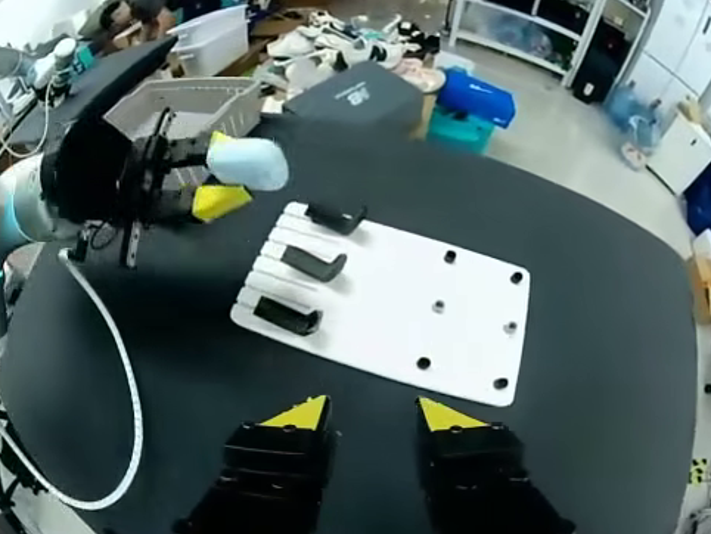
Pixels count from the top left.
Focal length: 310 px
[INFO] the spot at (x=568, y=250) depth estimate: 14in
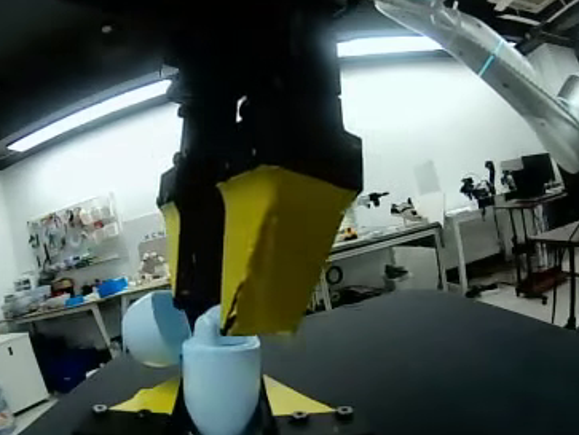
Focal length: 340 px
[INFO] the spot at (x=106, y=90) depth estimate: 108in
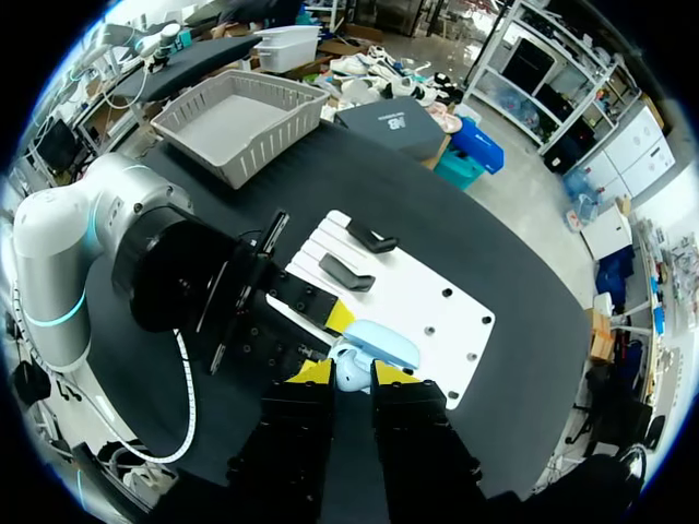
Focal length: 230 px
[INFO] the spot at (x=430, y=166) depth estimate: 31in
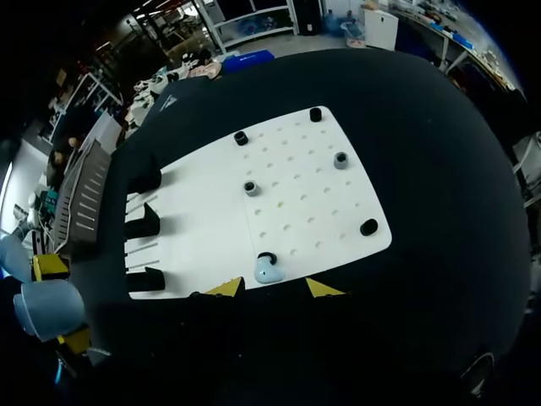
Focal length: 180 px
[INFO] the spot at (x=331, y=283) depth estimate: 5in
